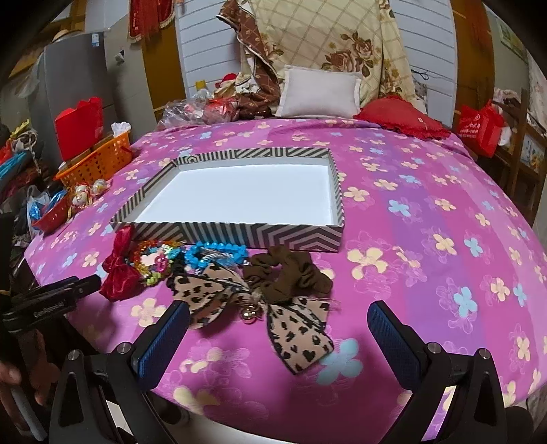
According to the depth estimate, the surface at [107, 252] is 25.8 centimetres from the camera.
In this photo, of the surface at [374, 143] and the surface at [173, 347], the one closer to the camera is the surface at [173, 347].
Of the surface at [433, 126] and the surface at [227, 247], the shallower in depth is the surface at [227, 247].
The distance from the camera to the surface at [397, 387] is 11.6 centimetres.
